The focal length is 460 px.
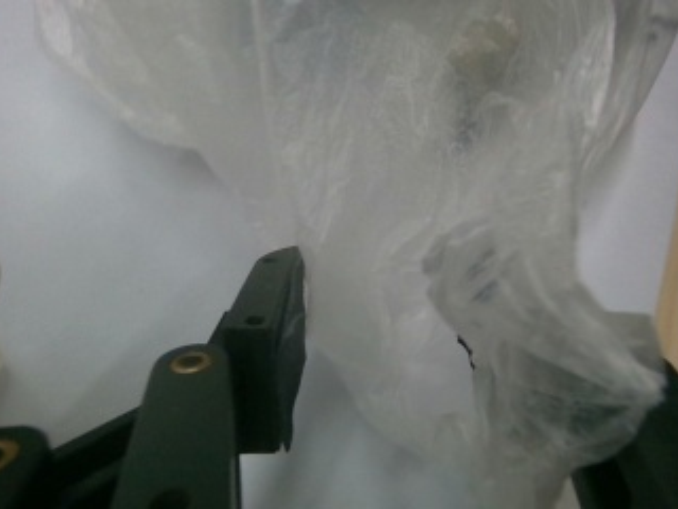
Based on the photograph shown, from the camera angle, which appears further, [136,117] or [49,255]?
[136,117]

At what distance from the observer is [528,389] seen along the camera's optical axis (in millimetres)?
66

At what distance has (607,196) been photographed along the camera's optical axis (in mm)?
204

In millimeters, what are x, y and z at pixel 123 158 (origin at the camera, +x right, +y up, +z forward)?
(-81, 36, 172)

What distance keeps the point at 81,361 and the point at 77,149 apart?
3.35 inches

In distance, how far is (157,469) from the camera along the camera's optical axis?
51mm

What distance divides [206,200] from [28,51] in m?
0.115

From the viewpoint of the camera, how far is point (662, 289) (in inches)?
7.18

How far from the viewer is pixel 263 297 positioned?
0.085 metres

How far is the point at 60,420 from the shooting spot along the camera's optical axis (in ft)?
0.392

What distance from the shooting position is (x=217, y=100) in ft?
0.547

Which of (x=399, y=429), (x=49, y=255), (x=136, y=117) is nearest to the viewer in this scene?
(x=399, y=429)

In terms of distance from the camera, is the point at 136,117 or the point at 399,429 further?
the point at 136,117

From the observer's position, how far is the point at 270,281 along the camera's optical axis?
0.090 meters

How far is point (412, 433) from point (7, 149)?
16.9 centimetres

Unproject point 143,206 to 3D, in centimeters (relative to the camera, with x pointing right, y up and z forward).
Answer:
(-6.9, 1.7, 16.1)

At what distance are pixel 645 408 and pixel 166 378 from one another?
0.065m

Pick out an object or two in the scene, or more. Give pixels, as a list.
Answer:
- plastic bag [443, 213]
